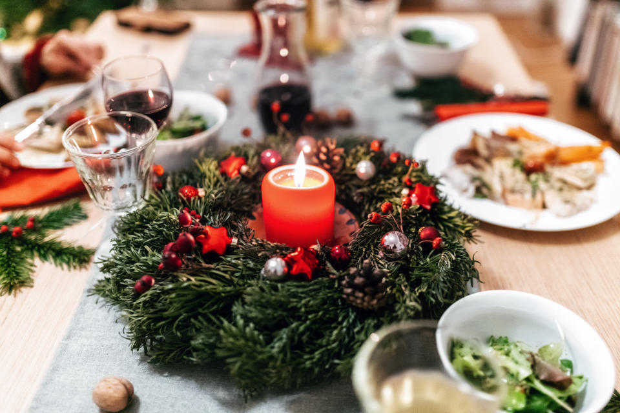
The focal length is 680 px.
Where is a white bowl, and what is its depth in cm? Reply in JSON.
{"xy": [434, 53], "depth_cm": 103.4}
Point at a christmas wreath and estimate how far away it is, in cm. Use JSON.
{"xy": [285, 286], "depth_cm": 61.2}
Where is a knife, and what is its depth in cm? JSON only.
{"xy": [60, 109], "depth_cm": 90.9}
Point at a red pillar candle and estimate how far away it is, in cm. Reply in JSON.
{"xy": [298, 204], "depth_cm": 66.3}
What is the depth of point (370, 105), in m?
1.035
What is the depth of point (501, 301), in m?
0.622
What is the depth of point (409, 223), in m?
0.689
